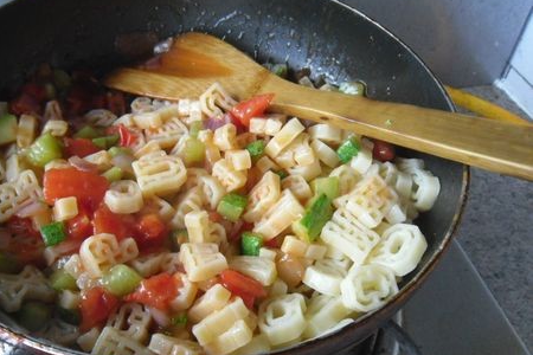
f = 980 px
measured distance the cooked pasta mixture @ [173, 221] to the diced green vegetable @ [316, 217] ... 6.4cm.
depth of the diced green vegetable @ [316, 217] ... 43.3cm.
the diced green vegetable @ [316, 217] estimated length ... 2.2cm.
